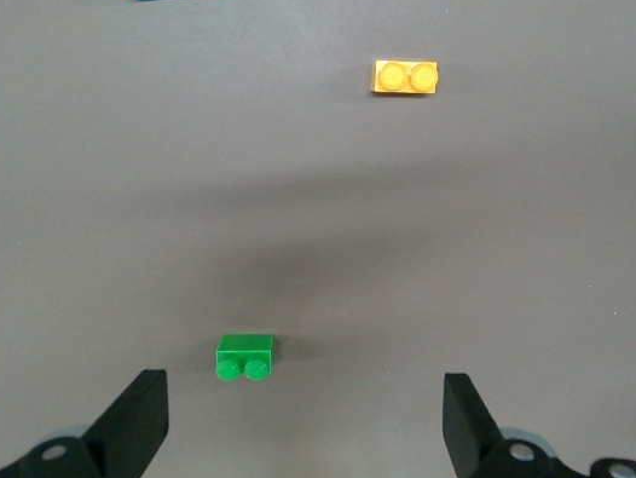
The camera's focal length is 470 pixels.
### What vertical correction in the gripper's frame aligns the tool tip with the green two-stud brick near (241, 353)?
You'd move 143 mm down.

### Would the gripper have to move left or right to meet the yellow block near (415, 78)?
Going by the photo, right.

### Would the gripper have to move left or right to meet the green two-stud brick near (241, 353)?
Going by the photo, left.

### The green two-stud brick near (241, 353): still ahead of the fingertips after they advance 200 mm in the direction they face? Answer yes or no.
Yes

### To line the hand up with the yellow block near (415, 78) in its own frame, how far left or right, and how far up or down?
Shift 86 mm right and 160 mm up.

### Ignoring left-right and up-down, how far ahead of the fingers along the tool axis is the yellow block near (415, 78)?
Estimated 311 mm.

